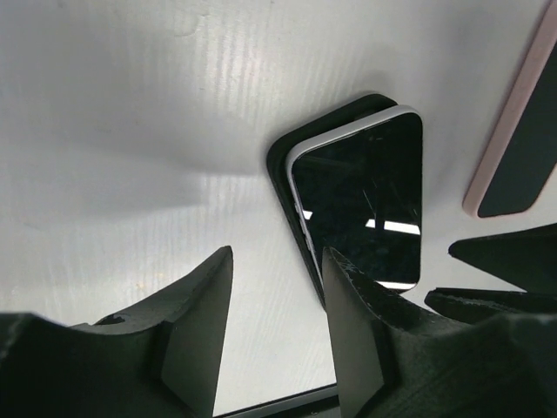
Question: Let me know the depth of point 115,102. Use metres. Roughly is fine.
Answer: 0.13 m

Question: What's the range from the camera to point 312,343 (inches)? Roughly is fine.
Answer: 11 in

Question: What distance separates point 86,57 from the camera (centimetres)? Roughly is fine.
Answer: 12 cm

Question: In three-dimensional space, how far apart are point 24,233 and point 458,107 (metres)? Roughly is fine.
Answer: 0.23 m

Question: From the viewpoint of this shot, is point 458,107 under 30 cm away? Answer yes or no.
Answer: yes

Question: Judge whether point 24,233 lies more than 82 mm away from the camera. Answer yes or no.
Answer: yes

